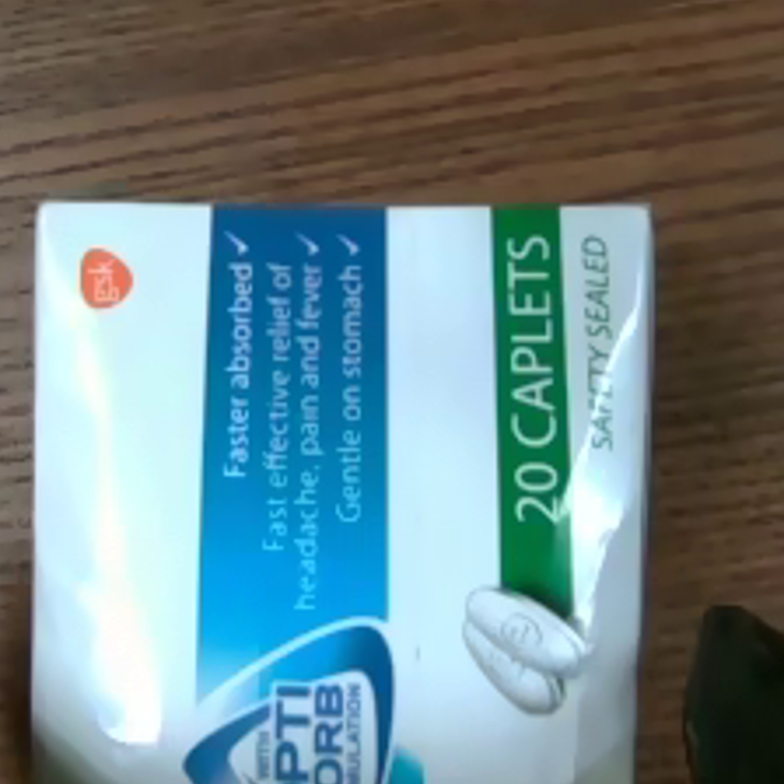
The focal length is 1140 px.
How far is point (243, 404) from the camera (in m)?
0.088
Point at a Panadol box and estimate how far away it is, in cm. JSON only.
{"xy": [344, 379], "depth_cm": 8.8}
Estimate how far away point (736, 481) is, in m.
0.116
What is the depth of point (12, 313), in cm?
12.1
